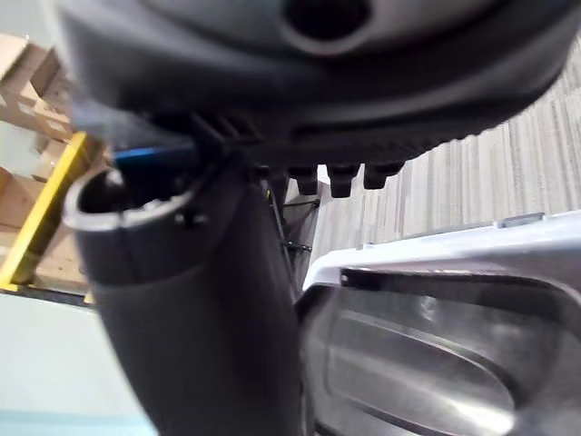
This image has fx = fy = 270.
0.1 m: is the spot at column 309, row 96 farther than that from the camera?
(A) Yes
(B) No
B

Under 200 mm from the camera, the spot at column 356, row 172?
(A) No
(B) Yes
B

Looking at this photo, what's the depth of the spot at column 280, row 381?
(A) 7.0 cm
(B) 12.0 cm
A

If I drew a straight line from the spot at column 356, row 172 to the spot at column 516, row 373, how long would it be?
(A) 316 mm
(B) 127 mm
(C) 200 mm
B

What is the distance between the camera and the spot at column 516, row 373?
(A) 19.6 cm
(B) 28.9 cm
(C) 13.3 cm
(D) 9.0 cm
C

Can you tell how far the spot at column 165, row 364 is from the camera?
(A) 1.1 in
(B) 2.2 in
B

